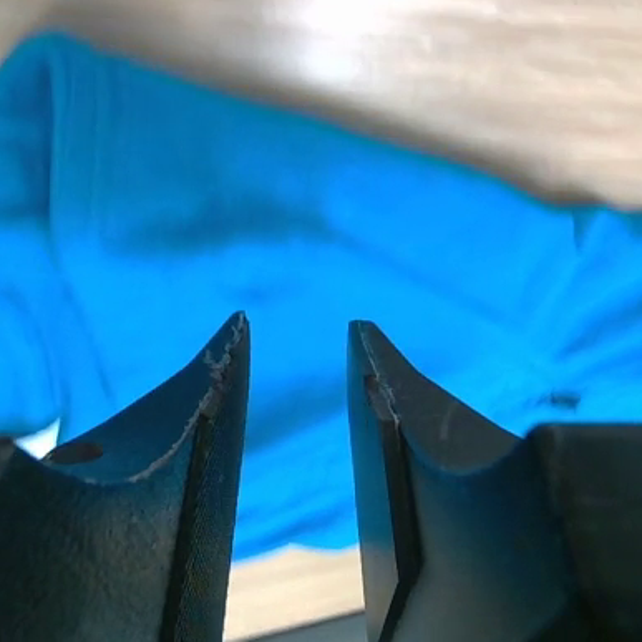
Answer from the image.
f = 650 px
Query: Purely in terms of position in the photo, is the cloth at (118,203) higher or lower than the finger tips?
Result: In the photo, the cloth at (118,203) appears higher than the finger tips.
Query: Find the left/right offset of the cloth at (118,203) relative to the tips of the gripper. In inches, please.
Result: My estimate is 1.9 inches left.
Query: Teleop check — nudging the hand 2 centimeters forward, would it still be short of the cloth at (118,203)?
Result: yes
